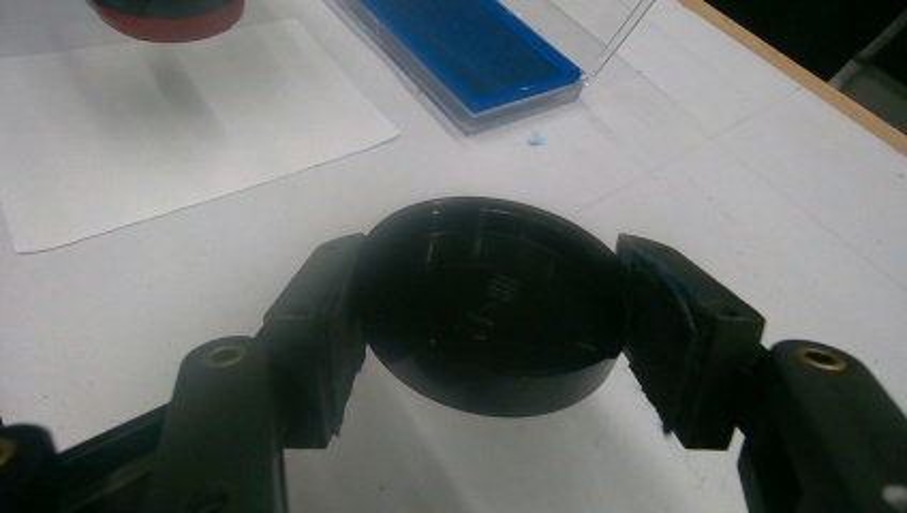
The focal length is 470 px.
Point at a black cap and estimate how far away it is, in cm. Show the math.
Position in the image: (493, 298)
Edges: (353, 279), (624, 333)
Span in the image = √((624 - 353)² + (333 - 279)²) = 276 px
Actual span ≈ 4.6 cm
Depth = focal length × actual span / span in the image = 470 × 4.6 / 276 = 7.8 cm
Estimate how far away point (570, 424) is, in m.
0.156
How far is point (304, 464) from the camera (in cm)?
13.0
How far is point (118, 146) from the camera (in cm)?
17.9
